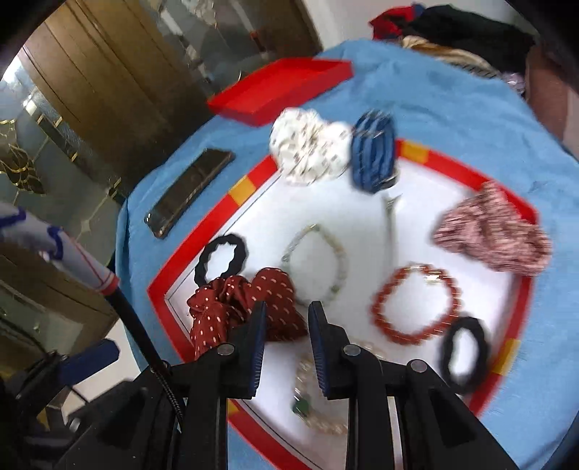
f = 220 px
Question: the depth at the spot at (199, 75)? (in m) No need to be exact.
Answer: About 0.55 m from the camera.

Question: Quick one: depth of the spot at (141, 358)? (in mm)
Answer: 201 mm, roughly.

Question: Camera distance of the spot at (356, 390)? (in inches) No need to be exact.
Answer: Approximately 2 in.

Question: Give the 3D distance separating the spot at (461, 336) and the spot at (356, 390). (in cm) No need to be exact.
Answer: roughly 10 cm

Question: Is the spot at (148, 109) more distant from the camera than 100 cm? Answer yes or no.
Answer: no

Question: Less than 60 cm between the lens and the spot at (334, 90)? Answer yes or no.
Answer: yes

